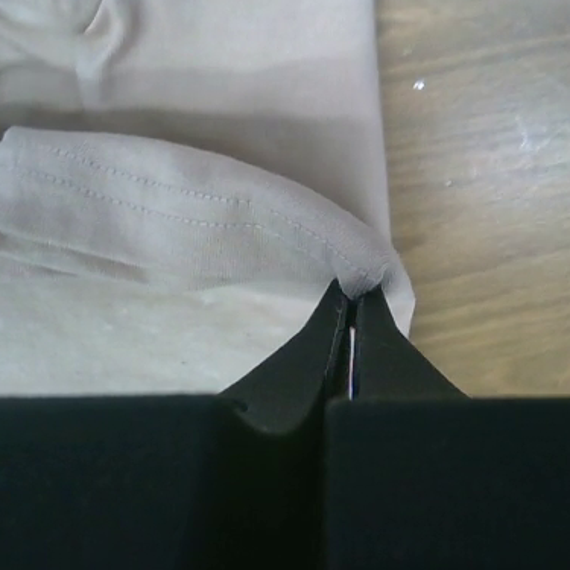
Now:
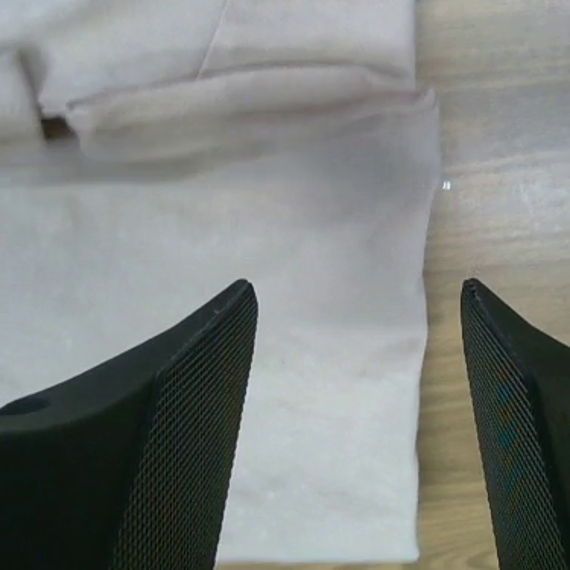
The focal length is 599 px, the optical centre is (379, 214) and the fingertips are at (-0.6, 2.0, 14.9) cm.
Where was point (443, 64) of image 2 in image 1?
out of view
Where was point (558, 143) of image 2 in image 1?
[542, 28]
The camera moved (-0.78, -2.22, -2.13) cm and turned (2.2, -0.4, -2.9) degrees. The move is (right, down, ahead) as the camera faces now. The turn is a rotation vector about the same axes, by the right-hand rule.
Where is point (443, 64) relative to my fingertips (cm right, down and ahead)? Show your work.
Match in image 1: out of view, so can't triangulate
Depth by eye ~ 19.1 cm
Right of the camera = (x - centre x) * depth / focal length = (443 - 379) * 19.1 / 599 = 2.0 cm
Down from the camera = (y - centre y) * depth / focal length = (64 - 214) * 19.1 / 599 = -4.8 cm
Offset = (right, down, depth) - fingertips = (2.0, -4.8, 19.1) - (-0.6, 2.0, 14.9) = (2.6, -6.8, 4.2) cm
Would the fingertips close on that exact spot? no
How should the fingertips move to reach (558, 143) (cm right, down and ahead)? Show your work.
Match in image 1: (542, 28)
Lens distortion: small
Corrected for the turn = (542, 28) rotated by (-2.2, 0.4, 2.9) degrees = (553, 61)
Shift in y = 61 - 143 = -82 px
Pixels from centre = 61 - 214 = -153 px
Depth = (focal length * move down - pixels from centre * move ahead) / shift = (599 * (-2.22) - (-153) * (-2.13)) / (-82) = (-1329.78 - 325.89) / (-82) = -1655.67 / (-82) = 20.2 cm
Right of the camera = (x - centre x) * depth / focal length = (558 - 379) * 20.2 / 599 = 6.0 cm
Down from the camera = (y - centre y) * depth / focal length = (143 - 214) * 20.2 / 599 = -2.4 cm
Offset = (right, down, depth) - fingertips = (6.0, -2.4, 20.2) - (-0.6, 2.0, 14.9) = (6.6, -4.4, 5.3) cm
Would the fingertips close on that exact spot? no
